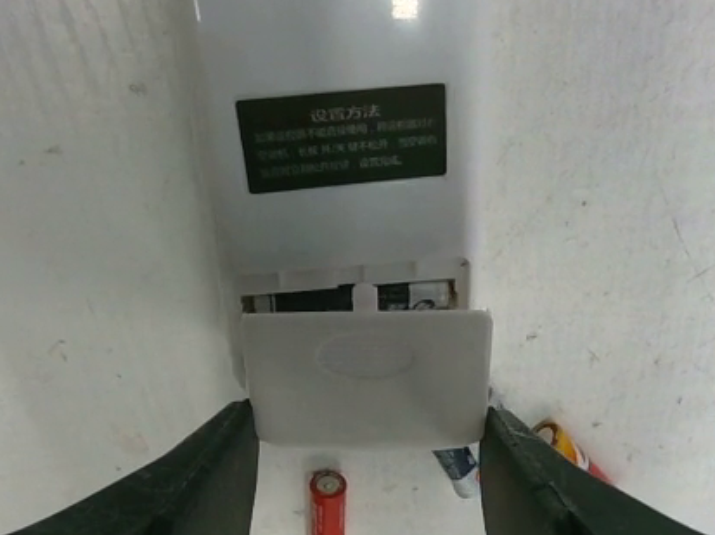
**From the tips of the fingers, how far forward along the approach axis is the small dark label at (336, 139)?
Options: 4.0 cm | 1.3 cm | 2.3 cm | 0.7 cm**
2.3 cm

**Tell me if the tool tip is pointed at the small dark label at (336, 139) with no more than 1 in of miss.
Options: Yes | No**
No

